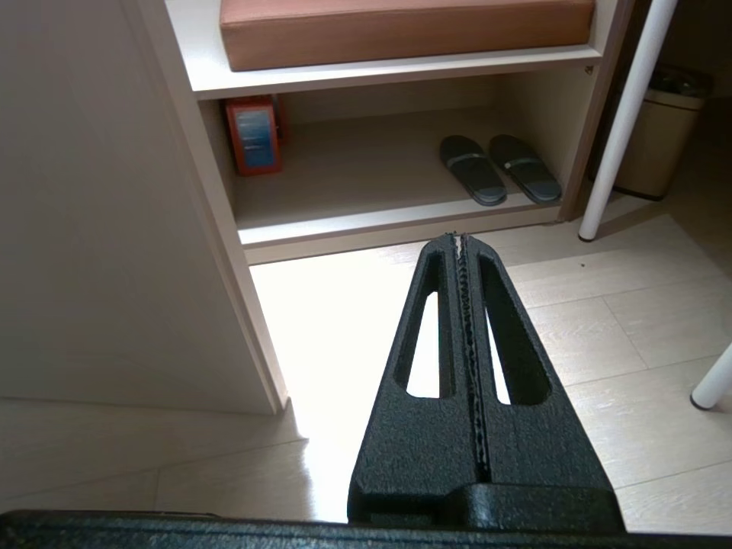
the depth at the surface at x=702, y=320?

about 38.5 inches

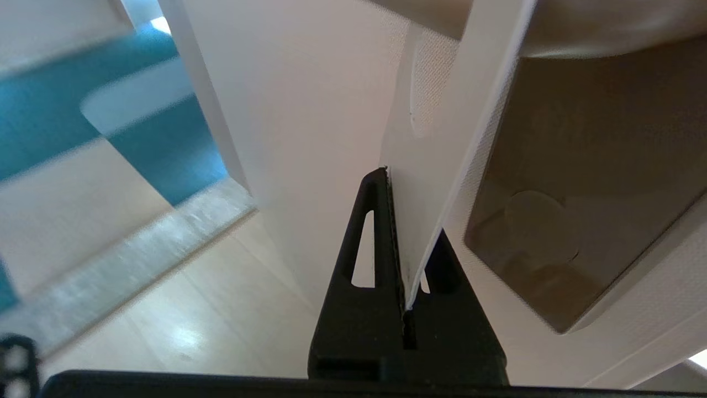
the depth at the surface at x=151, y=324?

about 42.5 inches

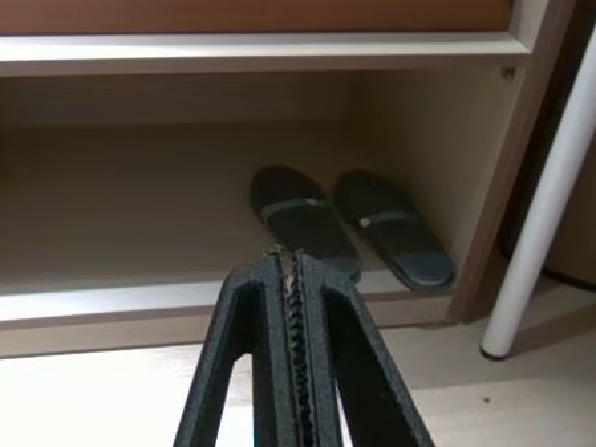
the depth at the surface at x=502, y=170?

about 46.5 inches

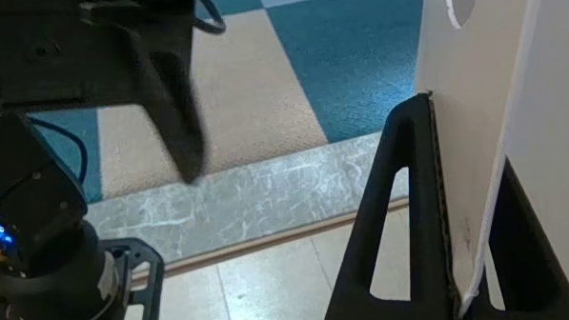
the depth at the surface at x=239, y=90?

about 67.2 inches

